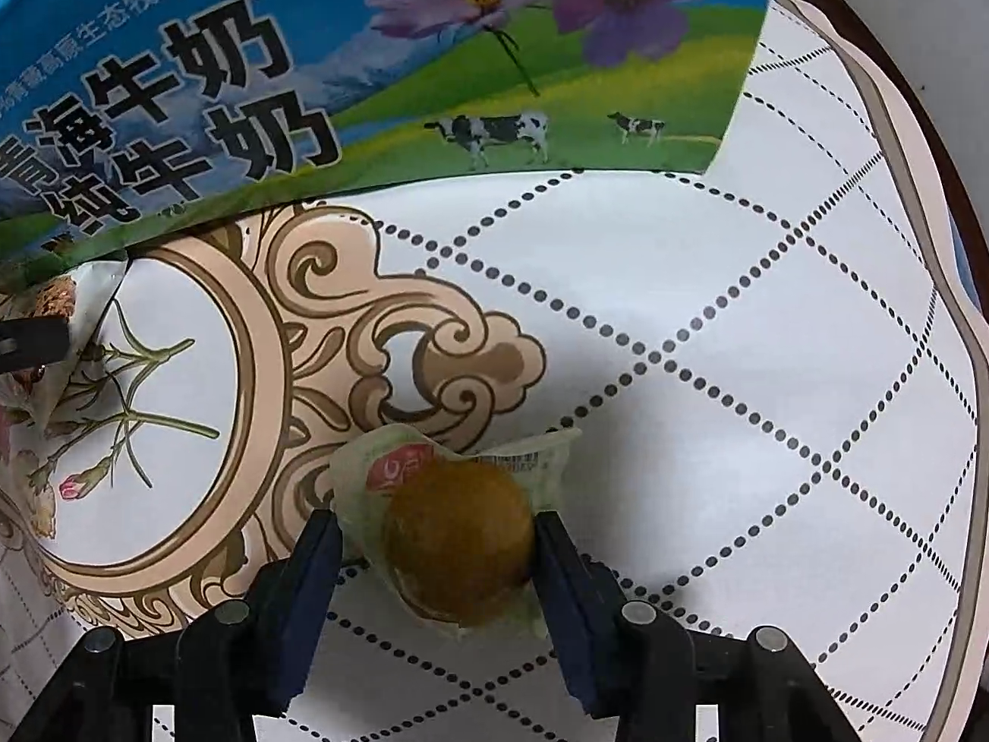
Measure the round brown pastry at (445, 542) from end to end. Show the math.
True size ≈ 3.3 cm
Edge pixels: (384, 539), (533, 547)
Size in pixels = √((533 - 384)² + (547 - 539)²) = 149 px
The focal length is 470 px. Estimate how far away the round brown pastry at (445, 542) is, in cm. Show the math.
Distance = focal length × true size / size in pixels = 470 × 3.3 / 149 = 10.4 cm
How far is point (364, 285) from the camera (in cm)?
14.8
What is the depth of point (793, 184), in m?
0.120
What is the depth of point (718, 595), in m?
0.112
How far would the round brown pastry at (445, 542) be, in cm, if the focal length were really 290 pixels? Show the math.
Distance = focal length × true size / size in pixels = 290 × 3.3 / 149 = 6.4 cm
